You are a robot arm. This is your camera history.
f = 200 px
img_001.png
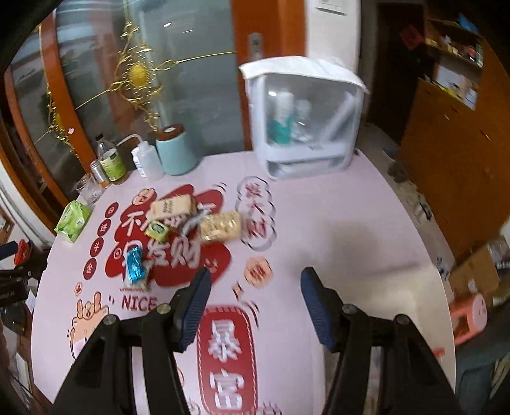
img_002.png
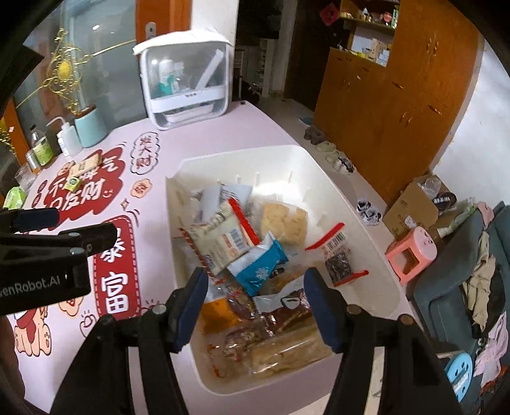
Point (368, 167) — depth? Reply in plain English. The camera's distance to point (368, 167) comes out to 156.0 cm.
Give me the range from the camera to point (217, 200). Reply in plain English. In this image, the depth of point (217, 200) is roughly 24.2 cm.
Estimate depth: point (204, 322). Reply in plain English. The depth of point (204, 322) is 21.8 cm.
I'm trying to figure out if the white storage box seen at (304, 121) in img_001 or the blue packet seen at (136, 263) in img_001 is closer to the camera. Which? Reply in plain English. Of the white storage box seen at (304, 121) in img_001 and the blue packet seen at (136, 263) in img_001, the shallower in depth is the blue packet.
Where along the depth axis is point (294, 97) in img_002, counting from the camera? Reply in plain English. The estimated depth of point (294, 97) in img_002 from the camera is 273.4 cm.
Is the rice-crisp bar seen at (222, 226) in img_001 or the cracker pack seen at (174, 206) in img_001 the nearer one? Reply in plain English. For the rice-crisp bar seen at (222, 226) in img_001 versus the cracker pack seen at (174, 206) in img_001, closer to the camera is the rice-crisp bar.
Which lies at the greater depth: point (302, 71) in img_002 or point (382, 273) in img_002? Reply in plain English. Of point (302, 71) in img_002 and point (382, 273) in img_002, the more remote from the camera is point (302, 71) in img_002.
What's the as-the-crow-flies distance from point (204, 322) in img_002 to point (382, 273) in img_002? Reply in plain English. Measured point to point, point (204, 322) in img_002 and point (382, 273) in img_002 are 23.8 cm apart.
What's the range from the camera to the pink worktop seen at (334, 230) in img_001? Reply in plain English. The depth of the pink worktop seen at (334, 230) in img_001 is 39.8 cm.
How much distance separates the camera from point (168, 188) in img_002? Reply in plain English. From the lens, point (168, 188) in img_002 is about 26.1 cm away.
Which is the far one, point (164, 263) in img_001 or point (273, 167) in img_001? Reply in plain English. Between point (164, 263) in img_001 and point (273, 167) in img_001, the greater distance from the camera belongs to point (273, 167) in img_001.
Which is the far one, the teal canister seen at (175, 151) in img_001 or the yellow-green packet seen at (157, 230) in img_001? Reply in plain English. Measured from the camera, the farther of the teal canister seen at (175, 151) in img_001 and the yellow-green packet seen at (157, 230) in img_001 is the teal canister.
